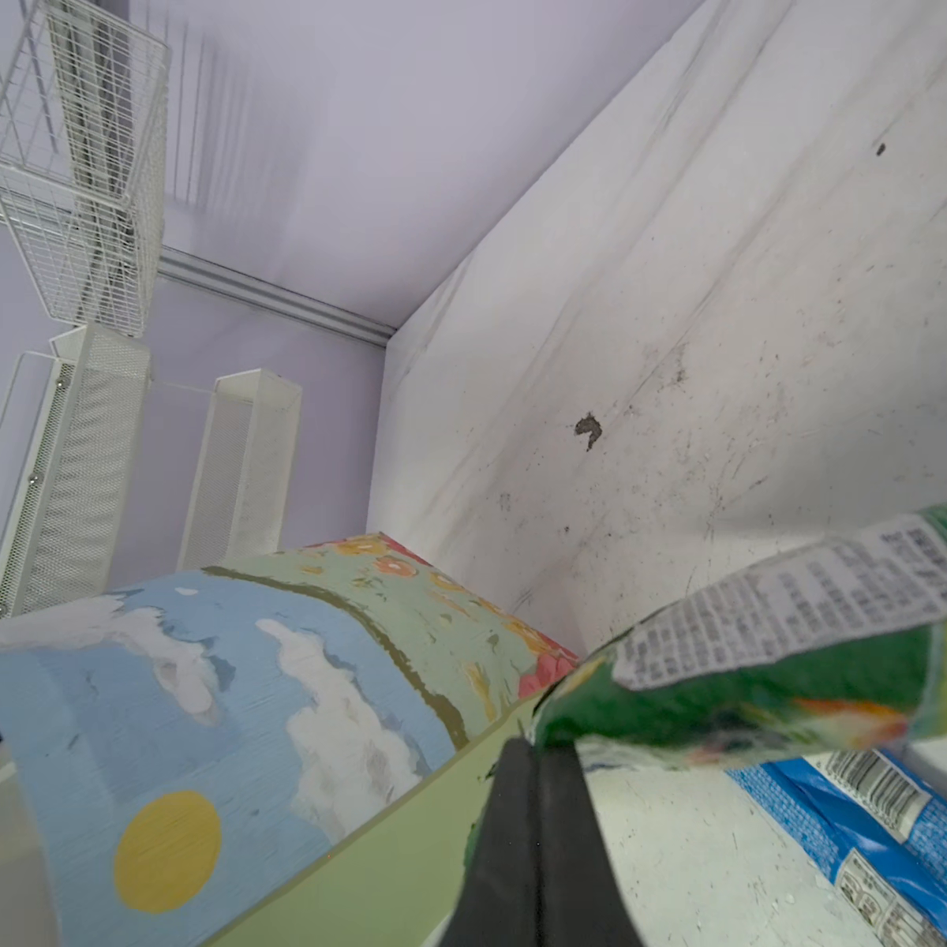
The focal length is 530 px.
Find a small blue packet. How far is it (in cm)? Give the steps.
Position in the image: (933, 882)
Edge pixels: (851, 902), (931, 789)
Apparent size = sqrt((931 - 851)^2 + (902 - 789)^2) = 138 px
Real size ≈ 5.0 cm
Distance from the camera = focal length * real size / apparent size = 530 * 5.0 / 138 = 19.2 cm
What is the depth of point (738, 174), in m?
0.33
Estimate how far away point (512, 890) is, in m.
0.06
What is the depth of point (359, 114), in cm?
52.5
